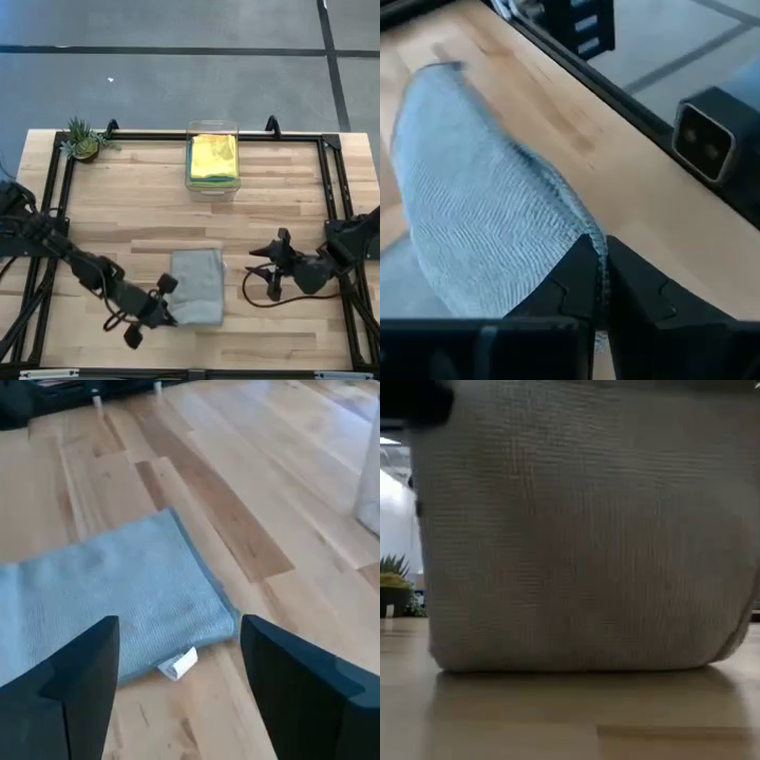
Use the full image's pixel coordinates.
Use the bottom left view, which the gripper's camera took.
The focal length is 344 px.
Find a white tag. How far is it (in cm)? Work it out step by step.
Position in the image: (179, 664)
Endpoints: (163, 674), (198, 657)
Apparent size = √((198 − 163)² + (674 − 657)²) = 39 px
Real size ≈ 2.7 cm
Distance = focal length × real size ÷ apparent size = 344 × 2.7 ÷ 39 = 23.8 cm
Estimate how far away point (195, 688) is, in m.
0.23
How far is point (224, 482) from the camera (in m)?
0.39
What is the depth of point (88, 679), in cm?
7.0
